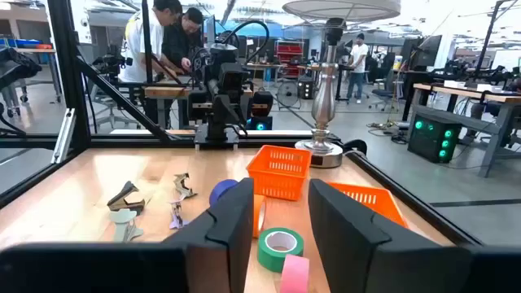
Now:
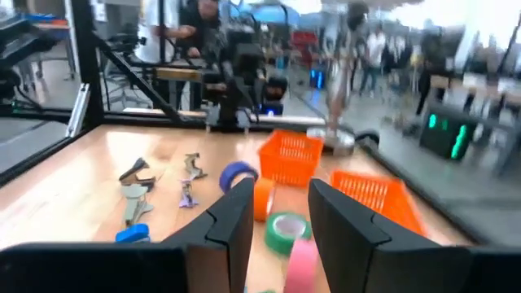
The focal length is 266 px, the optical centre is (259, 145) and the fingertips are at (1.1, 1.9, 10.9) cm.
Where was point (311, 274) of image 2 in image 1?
[304, 290]
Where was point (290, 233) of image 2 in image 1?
[282, 249]
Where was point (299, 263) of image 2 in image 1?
[291, 278]
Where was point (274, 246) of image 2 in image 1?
[267, 262]
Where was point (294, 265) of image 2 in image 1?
[287, 281]
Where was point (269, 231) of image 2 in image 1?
[262, 248]
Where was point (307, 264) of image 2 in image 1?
[299, 279]
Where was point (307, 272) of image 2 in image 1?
[300, 288]
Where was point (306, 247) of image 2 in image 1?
[298, 260]
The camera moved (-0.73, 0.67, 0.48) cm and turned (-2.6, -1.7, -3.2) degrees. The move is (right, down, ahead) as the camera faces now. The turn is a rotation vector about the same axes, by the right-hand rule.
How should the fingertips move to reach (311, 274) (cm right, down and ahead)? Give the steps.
In image 1: (304, 290)
Lens distortion: small
With the camera's turn undone = (304, 290) rotated by (2.6, 1.7, 3.2) degrees = (303, 278)
Shift in x = 303 - 311 = -8 px, too small to triangulate
Depth by eye: about 24.6 cm
Right of the camera = (x - centre x) * depth / focal length = (311 - 259) * 24.6 / 266 = 4.8 cm
Down from the camera = (y - centre y) * depth / focal length = (274 - 145) * 24.6 / 266 = 11.9 cm
From the fingertips = (right, down, depth) - fingertips = (4.8, 11.9, 24.6) - (1.1, 1.9, 10.9) = (3.7, 10.0, 13.7) cm
Between the fingers? no
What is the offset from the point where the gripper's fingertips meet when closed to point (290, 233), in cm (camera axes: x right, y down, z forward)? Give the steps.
In image 1: (282, 249)
Lens distortion: small
With the camera's turn undone = (282, 249) rotated by (2.6, 1.7, 3.2) degrees = (284, 237)
Shift in x = 284 - 290 = -6 px, too small to triangulate
Depth by eye: about 34.5 cm
Right of the camera = (x - centre x) * depth / focal length = (290 - 259) * 34.5 / 266 = 4.0 cm
Down from the camera = (y - centre y) * depth / focal length = (233 - 145) * 34.5 / 266 = 11.4 cm
From the fingertips = (right, down, depth) - fingertips = (4.0, 11.4, 34.5) - (1.1, 1.9, 10.9) = (2.9, 9.5, 23.6) cm
Between the fingers? no
